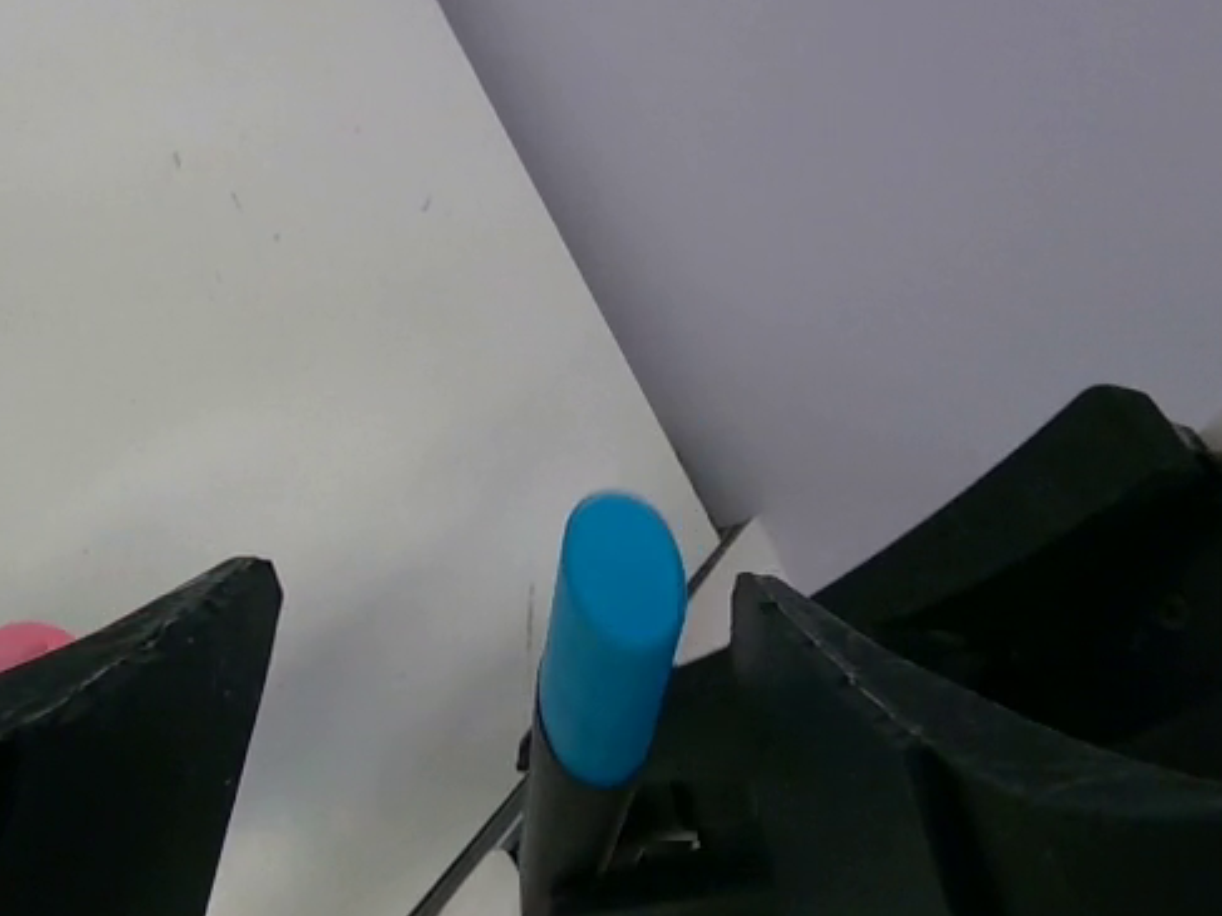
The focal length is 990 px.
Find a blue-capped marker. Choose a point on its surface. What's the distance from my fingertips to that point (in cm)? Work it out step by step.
Where the fingertips would meet: pixel (496, 588), depth ≈ 14.9 cm
Blue-capped marker: pixel (618, 613), depth ≈ 12.1 cm
Ahead = object depth - fingertip depth = 12.1 - 14.9 = -2.8 cm
Right of the fingertips ≈ 1.6 cm
Down from the fingertips ≈ 0.0 cm
Straight-line distance = sqrt(ahead^2 + right^2 + down^2) = sqrt((-2.8)^2 + 1.6^2 + 0.0^2) = 3.2 cm
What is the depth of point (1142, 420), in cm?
15.5
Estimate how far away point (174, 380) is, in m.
0.490
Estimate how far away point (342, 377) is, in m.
0.567
